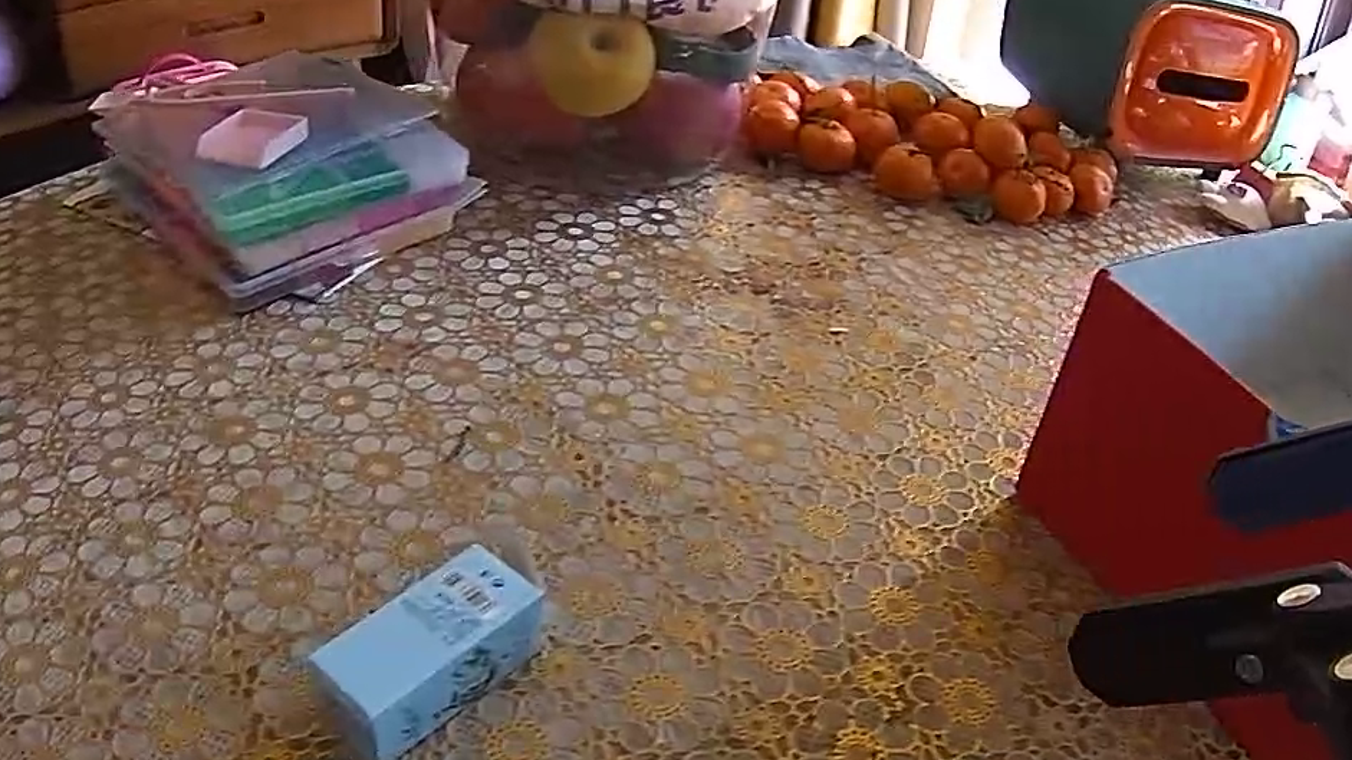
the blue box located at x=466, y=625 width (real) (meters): 0.039
